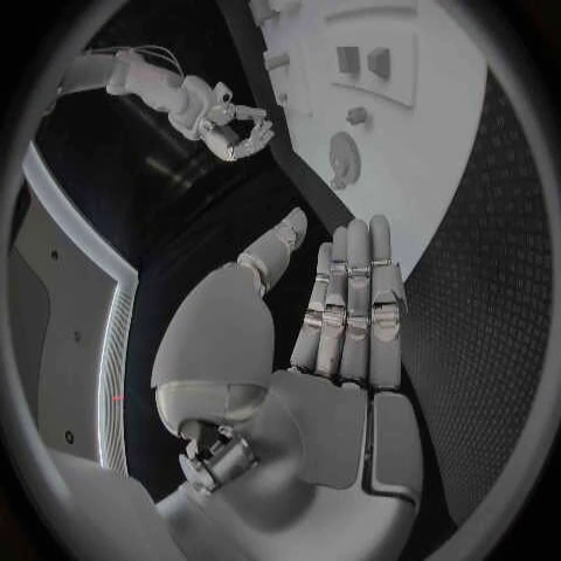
The 3D distance between the point at (324, 134) and the point at (325, 159) comes to 4.6 cm.
The 3D distance between the point at (374, 168) and the point at (160, 321) comes to 145.5 cm.
The 3D distance between the point at (215, 195) and the point at (144, 339) comes to 124.8 cm.
Comparing the point at (300, 134) with the point at (374, 168), the object at greater depth is the point at (300, 134).
The range from the camera to the point at (324, 134) is 21.8 cm.
The distance between the camera and the point at (144, 339) comes out to 101.0 cm.
The point at (325, 159) sits 26.0 cm from the camera.
Between the point at (215, 195) and the point at (160, 321), the one more in the foreground is the point at (160, 321).
